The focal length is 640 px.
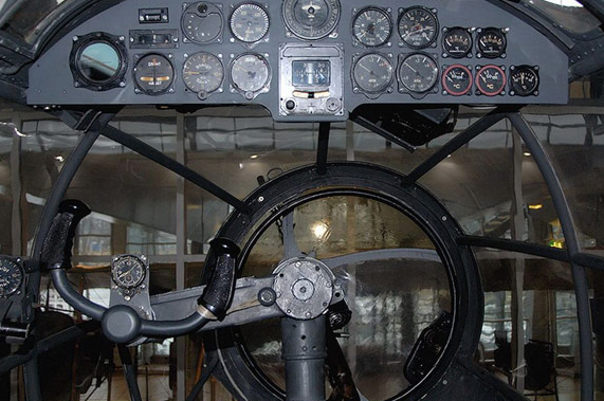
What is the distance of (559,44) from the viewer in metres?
2.51

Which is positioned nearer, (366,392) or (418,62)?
(418,62)

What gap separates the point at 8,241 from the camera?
16.8 ft

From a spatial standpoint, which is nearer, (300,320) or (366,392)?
(300,320)

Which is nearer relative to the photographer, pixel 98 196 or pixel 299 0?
pixel 299 0

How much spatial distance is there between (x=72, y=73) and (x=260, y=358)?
2.75 metres

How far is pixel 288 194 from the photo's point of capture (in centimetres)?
391

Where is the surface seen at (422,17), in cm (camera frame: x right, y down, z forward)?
(48, -73, 253)

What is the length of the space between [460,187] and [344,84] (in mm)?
2744

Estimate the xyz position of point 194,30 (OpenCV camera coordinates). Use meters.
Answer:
(-0.42, -0.67, 2.51)

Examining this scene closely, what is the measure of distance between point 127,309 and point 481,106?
1.75 m

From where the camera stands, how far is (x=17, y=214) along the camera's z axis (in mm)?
5079

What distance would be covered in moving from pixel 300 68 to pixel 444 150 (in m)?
1.29

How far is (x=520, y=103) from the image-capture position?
8.37 feet

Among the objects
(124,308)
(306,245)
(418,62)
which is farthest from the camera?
(306,245)

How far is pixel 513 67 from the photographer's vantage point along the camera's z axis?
2.54 metres

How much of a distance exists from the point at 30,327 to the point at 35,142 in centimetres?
280

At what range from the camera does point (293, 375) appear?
2.41 m

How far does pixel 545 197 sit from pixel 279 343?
2.34m

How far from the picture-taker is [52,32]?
2283 mm

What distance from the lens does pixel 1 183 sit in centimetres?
511

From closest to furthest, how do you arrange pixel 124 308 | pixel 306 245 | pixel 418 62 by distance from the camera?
pixel 124 308, pixel 418 62, pixel 306 245

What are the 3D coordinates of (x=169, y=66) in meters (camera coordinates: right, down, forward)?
(-0.52, -0.53, 2.51)
